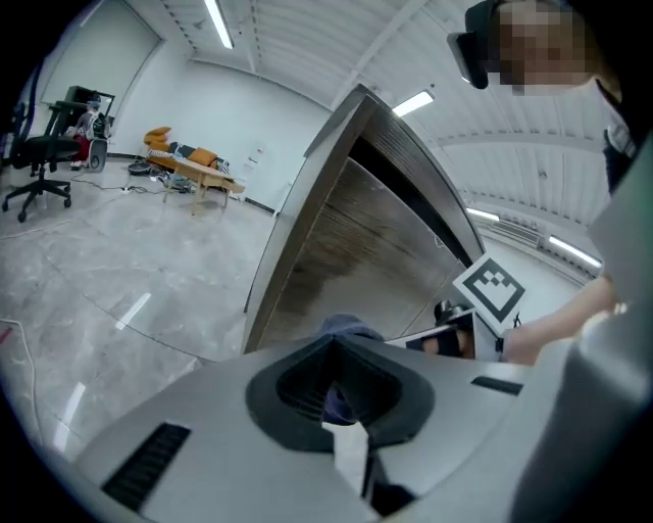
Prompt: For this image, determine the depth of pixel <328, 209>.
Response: 17.8 cm

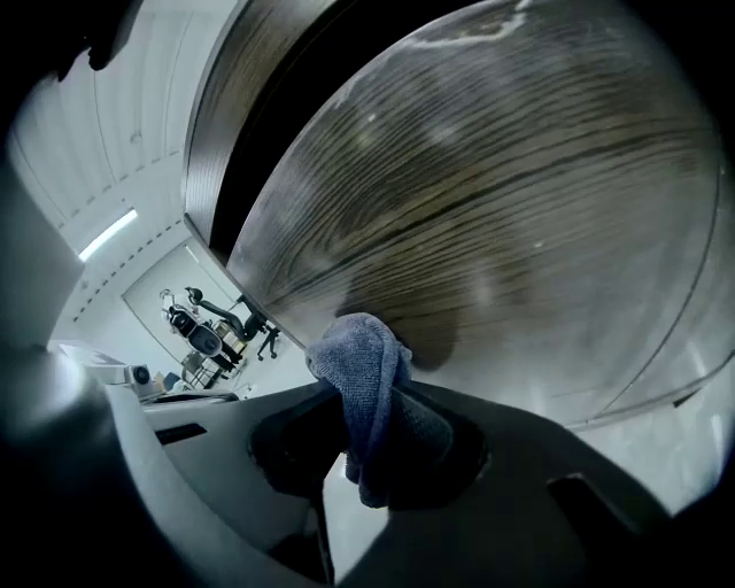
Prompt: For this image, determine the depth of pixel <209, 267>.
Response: 295.0 cm

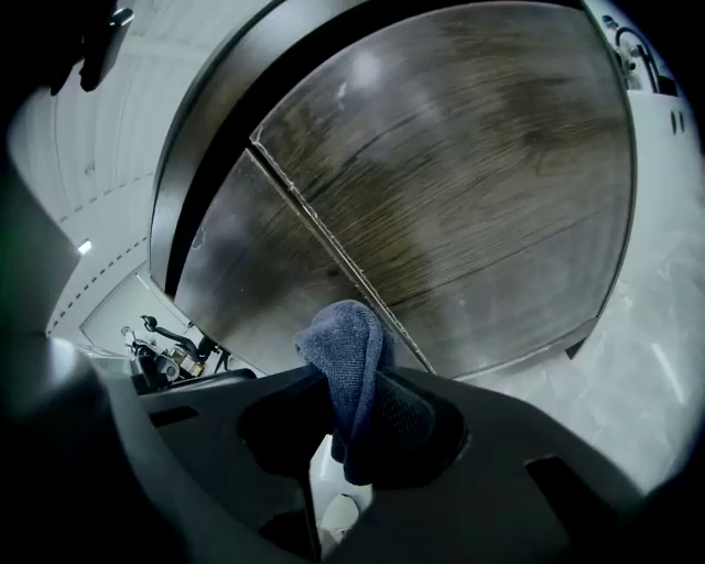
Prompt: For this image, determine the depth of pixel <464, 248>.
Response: 13.1 cm

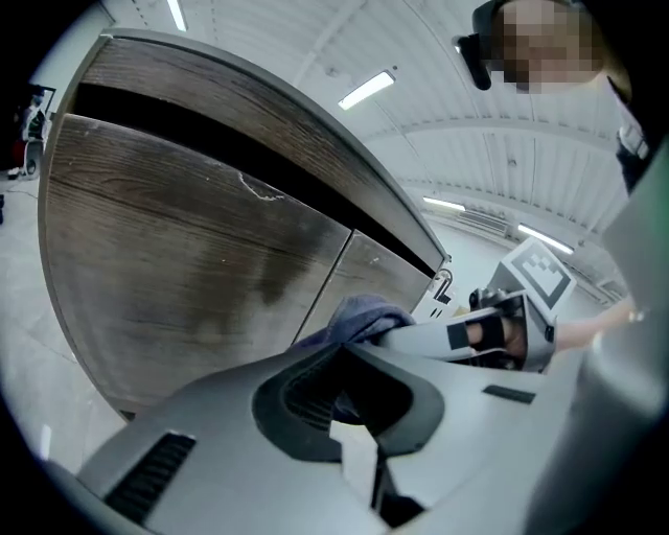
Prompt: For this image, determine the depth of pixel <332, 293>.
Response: 24.2 cm

